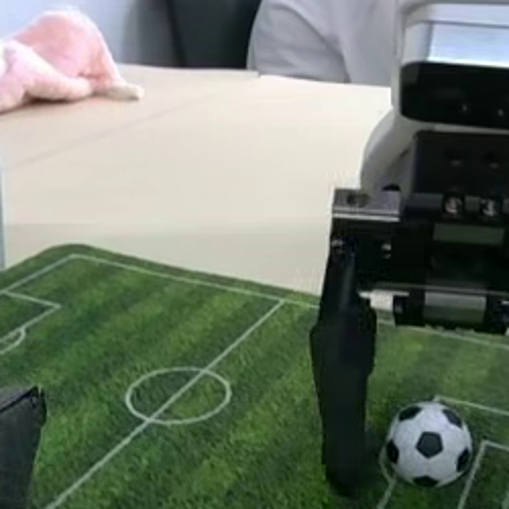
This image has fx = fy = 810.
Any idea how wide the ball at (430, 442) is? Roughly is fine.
Around 0.02 m, I'd say.
